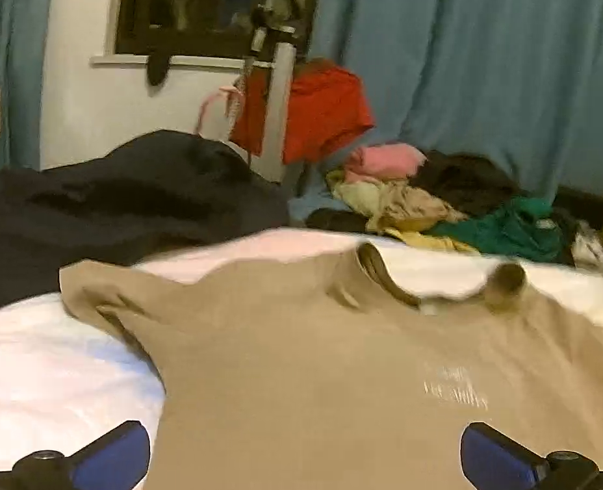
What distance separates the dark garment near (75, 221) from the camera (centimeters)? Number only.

48

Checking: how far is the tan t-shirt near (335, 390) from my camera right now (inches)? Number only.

14

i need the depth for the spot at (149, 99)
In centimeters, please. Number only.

171

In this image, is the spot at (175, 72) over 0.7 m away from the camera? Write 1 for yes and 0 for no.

1

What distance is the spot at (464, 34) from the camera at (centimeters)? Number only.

146

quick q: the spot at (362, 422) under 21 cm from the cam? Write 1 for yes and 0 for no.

0

